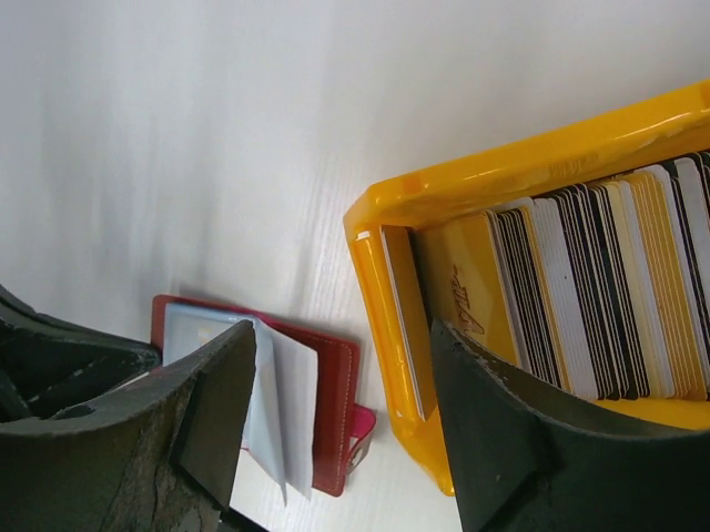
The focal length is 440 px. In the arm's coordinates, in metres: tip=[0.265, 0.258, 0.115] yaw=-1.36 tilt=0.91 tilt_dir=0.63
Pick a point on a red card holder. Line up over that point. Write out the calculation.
Red card holder: at (344, 429)
Going straight down, the gripper lands at: (398, 308)
Gap right in the image: about -0.051 m
Gap up in the image: about -0.083 m
Image right, in the arm's axes = (cos(yaw), sin(yaw)) = (cos(-1.36), sin(-1.36)) = (0.209, -0.978)
Image up, in the arm's axes = (-sin(yaw), cos(yaw)) = (0.978, 0.209)
Move = gap right * image right + gap up * image up = -0.051 * (0.209, -0.978) + (-0.083) * (0.978, 0.209) = (-0.092, 0.033) m
New position = tip + move = (0.265, 0.258) + (-0.092, 0.033) = (0.173, 0.291) m
Distance to move = sqrt((-0.092)^2 + 0.033^2) = 0.098 m
Lined up before moving (within 0.02 m)? 0.098 >= 0.02, so no
